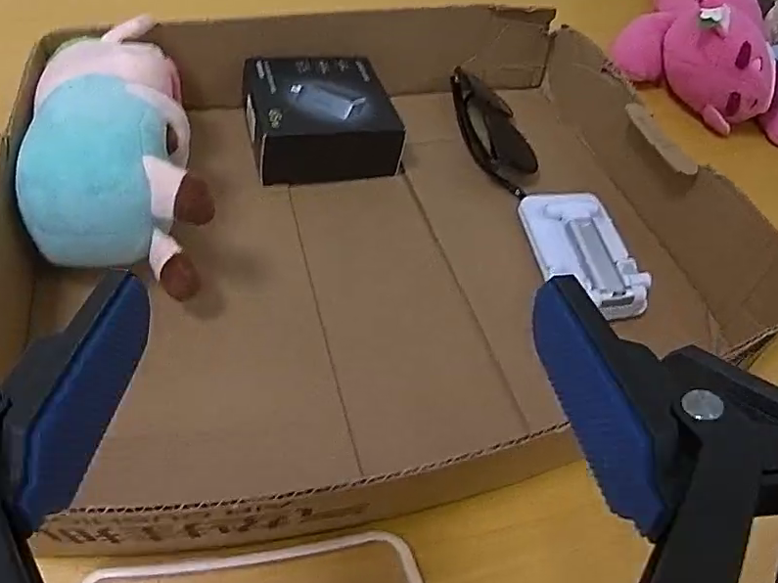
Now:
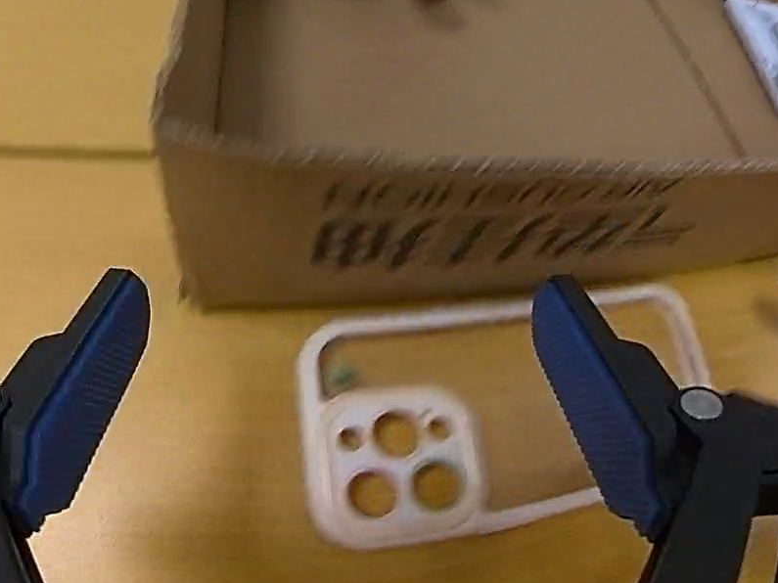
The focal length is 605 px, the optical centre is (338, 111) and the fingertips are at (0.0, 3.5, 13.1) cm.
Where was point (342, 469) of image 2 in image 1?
out of view
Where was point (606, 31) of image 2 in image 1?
[368, 282]
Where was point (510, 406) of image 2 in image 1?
out of view
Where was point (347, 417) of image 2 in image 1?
out of view
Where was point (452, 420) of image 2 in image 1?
out of view
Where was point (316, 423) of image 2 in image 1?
out of view
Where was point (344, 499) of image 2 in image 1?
out of view
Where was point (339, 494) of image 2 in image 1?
out of view
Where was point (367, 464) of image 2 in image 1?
out of view
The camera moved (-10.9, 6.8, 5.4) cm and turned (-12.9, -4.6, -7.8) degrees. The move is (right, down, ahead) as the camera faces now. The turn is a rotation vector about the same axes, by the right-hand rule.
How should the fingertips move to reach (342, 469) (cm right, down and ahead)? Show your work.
Same point in image 1: out of view, so can't triangulate
Estimated depth ≈ 15.2 cm
Right of the camera ≈ 0.1 cm
Down from the camera ≈ 10.3 cm
From the fingertips = (right, down, depth) − fingertips = (0.1, 10.3, 15.2) − (0.0, 3.5, 13.1) = (0.1, 6.8, 2.1) cm
Is that point where the fingertips would close? no
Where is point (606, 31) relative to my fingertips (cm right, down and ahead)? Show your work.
Same point in image 1: (368, 282)
Lens distortion: too large to triangulate
Estimated depth ≈ 30.9 cm
Right of the camera ≈ 14.8 cm
Down from the camera ≈ -4.4 cm
From the fingertips = (right, down, depth) − fingertips = (14.8, -4.4, 30.9) − (0.0, 3.5, 13.1) = (14.8, -7.9, 17.8) cm
Is that point where the fingertips would close? no
